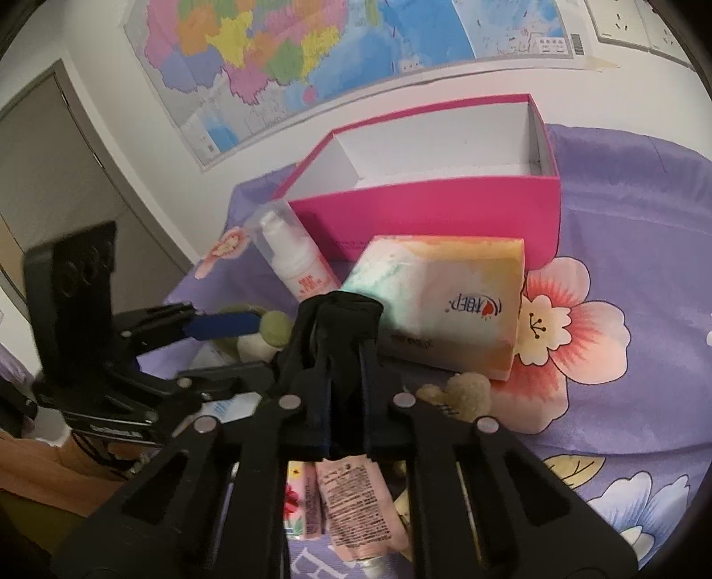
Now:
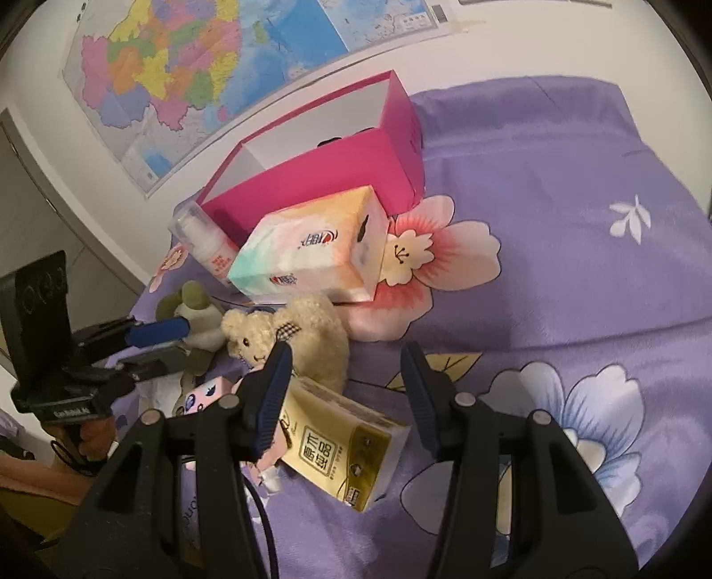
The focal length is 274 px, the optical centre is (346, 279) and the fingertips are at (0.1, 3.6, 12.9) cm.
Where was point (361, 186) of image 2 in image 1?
[513, 239]
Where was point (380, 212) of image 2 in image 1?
[523, 272]
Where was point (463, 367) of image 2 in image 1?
[589, 473]
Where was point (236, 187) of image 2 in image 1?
[338, 193]
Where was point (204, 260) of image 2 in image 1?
[287, 278]
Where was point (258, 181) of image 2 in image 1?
[370, 195]
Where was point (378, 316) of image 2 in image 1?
[518, 405]
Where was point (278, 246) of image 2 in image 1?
[412, 296]
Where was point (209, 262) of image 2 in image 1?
[294, 281]
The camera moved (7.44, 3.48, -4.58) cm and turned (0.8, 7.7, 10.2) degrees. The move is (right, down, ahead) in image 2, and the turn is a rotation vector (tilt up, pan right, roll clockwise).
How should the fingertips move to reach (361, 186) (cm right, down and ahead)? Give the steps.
Same point in image 1: (513, 239)
Lens distortion: too large to triangulate
Depth by eye ~ 23.5 cm
Right of the camera ~ 1.3 cm
Down from the camera ~ -8.3 cm
From the fingertips = (right, down, depth) - fingertips = (1.3, -8.3, 23.5) - (0.1, 3.6, 12.9) = (1.2, -11.9, 10.6) cm
Is that point where the fingertips would close? no
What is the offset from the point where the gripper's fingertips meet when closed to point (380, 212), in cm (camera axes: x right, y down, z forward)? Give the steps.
Same point in image 1: (523, 272)
Lens distortion: too large to triangulate
Depth by eye ~ 23.5 cm
Right of the camera ~ 3.0 cm
Down from the camera ~ -5.9 cm
From the fingertips = (right, down, depth) - fingertips = (3.0, -5.9, 23.5) - (0.1, 3.6, 12.9) = (2.9, -9.5, 10.6) cm
Is that point where the fingertips would close? no
